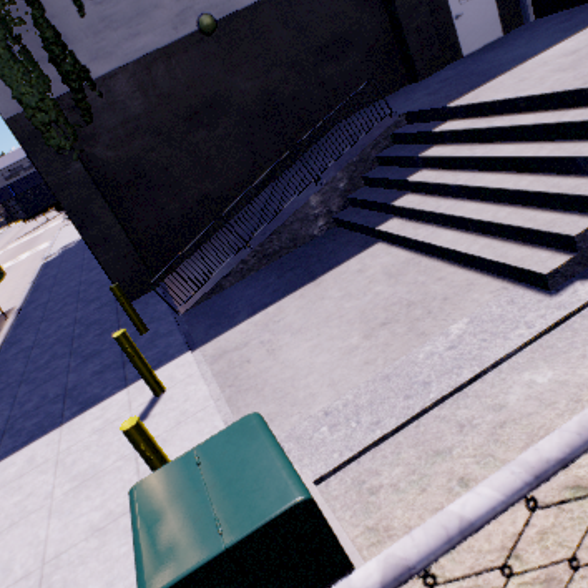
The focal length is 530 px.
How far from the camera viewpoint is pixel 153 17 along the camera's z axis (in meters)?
13.3

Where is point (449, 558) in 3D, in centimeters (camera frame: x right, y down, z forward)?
(120, 206, 392)

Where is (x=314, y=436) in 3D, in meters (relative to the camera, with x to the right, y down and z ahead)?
(0.23, 1.61, 5.85)

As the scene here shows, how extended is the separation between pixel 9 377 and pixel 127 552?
30.1 ft

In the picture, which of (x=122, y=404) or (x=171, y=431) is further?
(x=122, y=404)

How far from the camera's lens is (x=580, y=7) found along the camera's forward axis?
14305mm

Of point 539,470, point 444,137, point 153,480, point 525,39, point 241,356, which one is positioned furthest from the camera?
point 525,39

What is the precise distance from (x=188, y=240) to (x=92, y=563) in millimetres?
10243

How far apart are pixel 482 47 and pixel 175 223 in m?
10.2

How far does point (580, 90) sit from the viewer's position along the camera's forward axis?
25.3ft

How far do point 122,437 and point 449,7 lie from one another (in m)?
14.4

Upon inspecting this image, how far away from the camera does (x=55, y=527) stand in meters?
6.41

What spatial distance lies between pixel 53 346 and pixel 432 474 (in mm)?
11616

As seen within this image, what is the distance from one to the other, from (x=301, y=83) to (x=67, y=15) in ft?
18.9

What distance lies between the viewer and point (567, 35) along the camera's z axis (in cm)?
1165

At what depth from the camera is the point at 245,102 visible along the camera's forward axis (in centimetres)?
1445

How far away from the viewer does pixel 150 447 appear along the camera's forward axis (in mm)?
5313

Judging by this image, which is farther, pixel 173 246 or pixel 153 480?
pixel 173 246

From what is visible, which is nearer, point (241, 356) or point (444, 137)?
point (241, 356)

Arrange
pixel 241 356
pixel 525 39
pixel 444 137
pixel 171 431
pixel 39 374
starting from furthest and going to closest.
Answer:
1. pixel 525 39
2. pixel 39 374
3. pixel 444 137
4. pixel 241 356
5. pixel 171 431

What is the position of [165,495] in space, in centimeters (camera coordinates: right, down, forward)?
(-103, 162, 414)

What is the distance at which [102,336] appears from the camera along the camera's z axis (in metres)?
12.6

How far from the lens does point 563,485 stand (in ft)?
13.3
